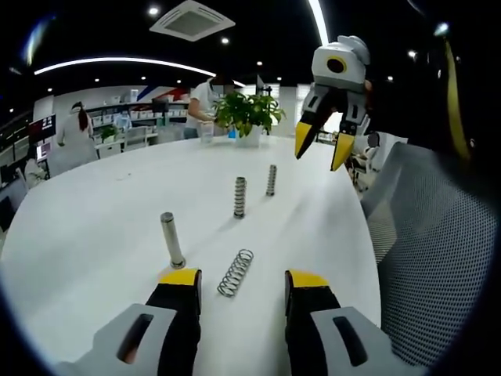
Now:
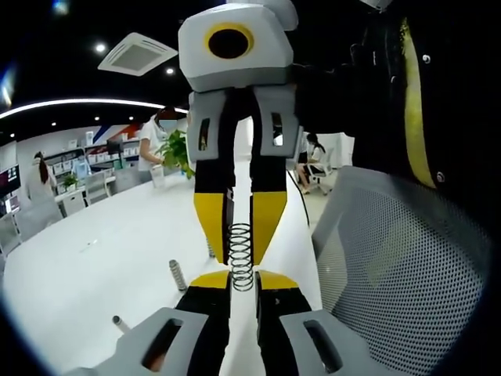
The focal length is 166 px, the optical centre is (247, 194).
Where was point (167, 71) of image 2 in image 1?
[223, 40]
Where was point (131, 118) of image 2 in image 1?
[178, 81]
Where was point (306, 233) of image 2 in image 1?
[356, 200]
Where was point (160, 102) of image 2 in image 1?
[211, 69]
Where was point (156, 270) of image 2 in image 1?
[209, 199]
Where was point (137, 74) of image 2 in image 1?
[190, 39]
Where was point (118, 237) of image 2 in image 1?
[164, 172]
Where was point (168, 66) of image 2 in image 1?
[224, 35]
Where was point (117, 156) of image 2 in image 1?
[160, 115]
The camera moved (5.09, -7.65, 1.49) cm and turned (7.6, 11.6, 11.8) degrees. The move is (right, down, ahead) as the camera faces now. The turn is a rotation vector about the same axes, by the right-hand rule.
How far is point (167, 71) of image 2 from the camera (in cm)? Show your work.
Same point in image 1: (223, 40)
Lens distortion: too large to triangulate
Depth by eye ≈ 269.9 cm
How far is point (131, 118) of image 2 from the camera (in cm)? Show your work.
Same point in image 1: (178, 81)
Lens distortion: too large to triangulate
Depth by eye ≈ 436.5 cm
